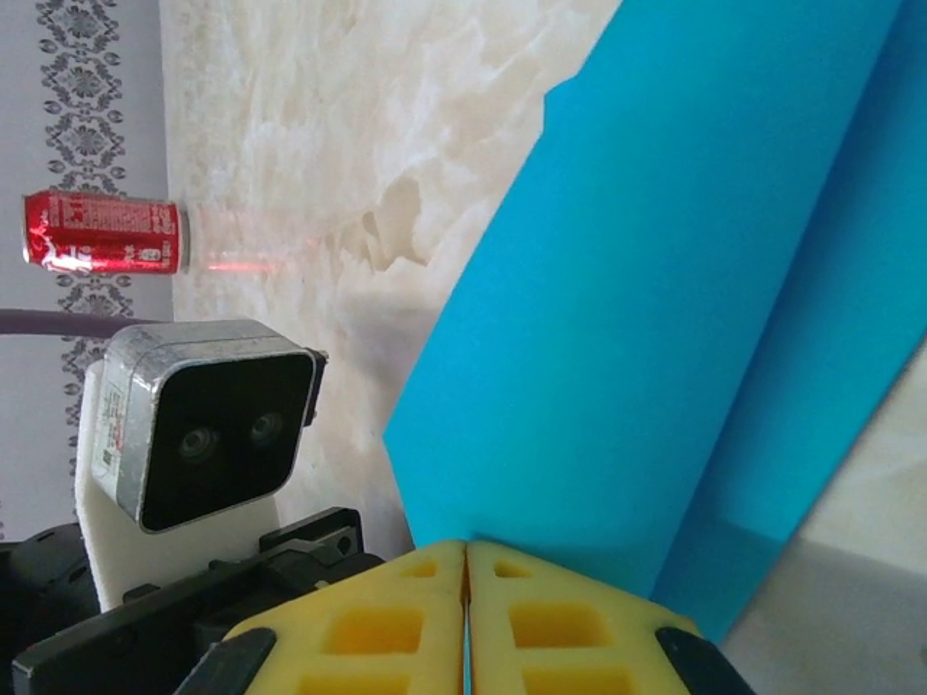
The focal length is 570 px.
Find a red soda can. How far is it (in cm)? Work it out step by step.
Location: (89, 232)
Opposite edges: (104, 273), (106, 196)
Size in pixels = sqrt((106 - 104)**2 + (273 - 196)**2) = 77 px
Physical size ~ 6.2 cm
Distance = focal length * physical size / size in pixels = 570 * 6.2 / 77 = 45.9 cm
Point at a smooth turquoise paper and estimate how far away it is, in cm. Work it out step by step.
Location: (561, 411)
Opposite edges: (502, 206), (767, 319)
Size in pixels = sqrt((767 - 502)**2 + (319 - 206)**2) = 288 px
Physical size ~ 4.0 cm
Distance = focal length * physical size / size in pixels = 570 * 4.0 / 288 = 7.9 cm
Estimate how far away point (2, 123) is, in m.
0.563
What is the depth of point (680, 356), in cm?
7.7
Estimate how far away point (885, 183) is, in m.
0.067
